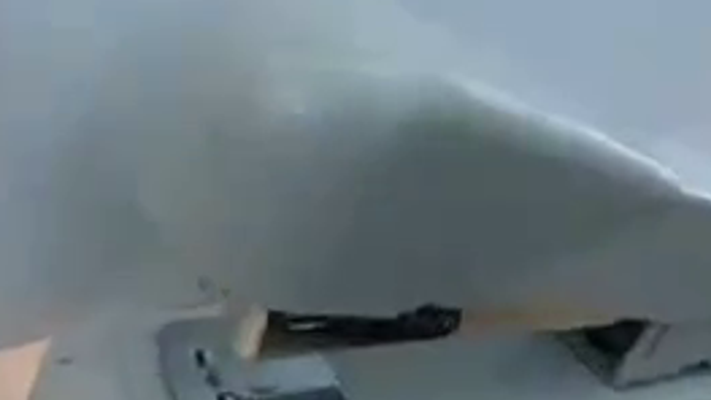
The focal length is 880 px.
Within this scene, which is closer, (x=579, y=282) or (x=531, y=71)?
(x=579, y=282)

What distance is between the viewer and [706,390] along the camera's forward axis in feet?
0.455

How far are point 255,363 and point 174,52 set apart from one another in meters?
0.037

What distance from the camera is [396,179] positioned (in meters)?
0.086

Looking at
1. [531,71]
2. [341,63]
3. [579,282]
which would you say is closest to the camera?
[341,63]

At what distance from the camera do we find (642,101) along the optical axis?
185 millimetres

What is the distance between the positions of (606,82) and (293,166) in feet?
0.353

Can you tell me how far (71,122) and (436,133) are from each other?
37mm

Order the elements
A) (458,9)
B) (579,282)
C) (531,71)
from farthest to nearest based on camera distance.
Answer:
1. (531,71)
2. (458,9)
3. (579,282)

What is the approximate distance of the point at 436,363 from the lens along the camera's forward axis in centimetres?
12.0

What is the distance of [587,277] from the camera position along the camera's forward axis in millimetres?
109

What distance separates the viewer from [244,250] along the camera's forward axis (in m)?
0.083

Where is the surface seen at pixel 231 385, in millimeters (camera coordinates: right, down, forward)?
(-14, 22, 104)

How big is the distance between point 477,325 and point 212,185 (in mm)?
40

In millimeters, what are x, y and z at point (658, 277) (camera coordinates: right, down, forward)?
(42, 10, 115)

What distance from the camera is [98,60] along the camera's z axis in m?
0.091

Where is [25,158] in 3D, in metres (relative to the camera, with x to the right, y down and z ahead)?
(-0.032, -0.004, 0.094)

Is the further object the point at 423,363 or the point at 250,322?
the point at 423,363

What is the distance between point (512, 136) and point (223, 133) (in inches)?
1.14

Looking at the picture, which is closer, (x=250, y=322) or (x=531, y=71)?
(x=250, y=322)

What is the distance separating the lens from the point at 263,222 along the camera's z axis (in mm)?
82

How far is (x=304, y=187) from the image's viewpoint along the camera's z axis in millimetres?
81
